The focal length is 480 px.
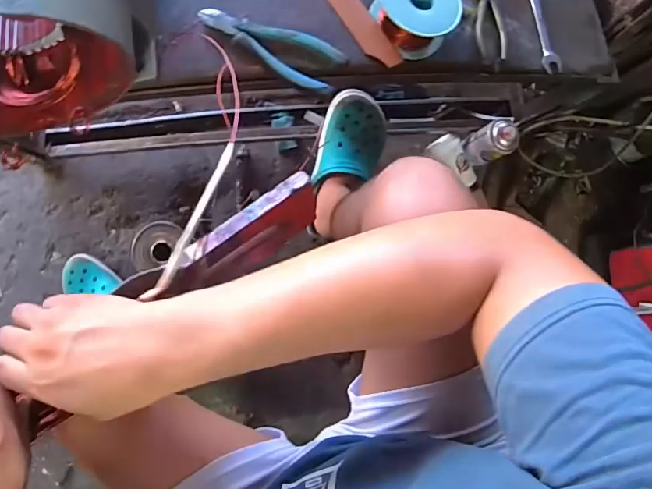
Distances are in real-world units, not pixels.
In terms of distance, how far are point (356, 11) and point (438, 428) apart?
48.8 centimetres

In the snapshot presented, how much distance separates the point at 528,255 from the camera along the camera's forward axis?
0.295 m

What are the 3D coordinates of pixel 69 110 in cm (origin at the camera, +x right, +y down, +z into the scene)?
(-28.0, -14.2, 45.7)

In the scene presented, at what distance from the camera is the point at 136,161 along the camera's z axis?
875 mm

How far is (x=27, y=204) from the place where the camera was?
0.842m

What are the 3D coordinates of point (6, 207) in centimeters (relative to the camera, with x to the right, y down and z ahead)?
(-66.4, -5.8, 83.8)

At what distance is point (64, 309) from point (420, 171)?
311mm

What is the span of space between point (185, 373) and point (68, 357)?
78 mm

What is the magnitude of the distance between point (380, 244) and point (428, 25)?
0.332m

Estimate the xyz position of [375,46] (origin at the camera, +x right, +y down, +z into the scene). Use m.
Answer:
(0.063, -0.239, 0.546)

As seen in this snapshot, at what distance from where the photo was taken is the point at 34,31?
43.6 cm

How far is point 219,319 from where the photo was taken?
0.277m

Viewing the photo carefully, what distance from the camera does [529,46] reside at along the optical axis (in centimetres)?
58.3

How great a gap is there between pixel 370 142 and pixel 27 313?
0.644m

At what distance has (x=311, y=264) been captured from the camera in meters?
0.293

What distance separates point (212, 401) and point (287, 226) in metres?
0.602

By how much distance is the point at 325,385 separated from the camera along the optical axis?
2.904ft

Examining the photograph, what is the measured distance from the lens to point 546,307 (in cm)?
26.8
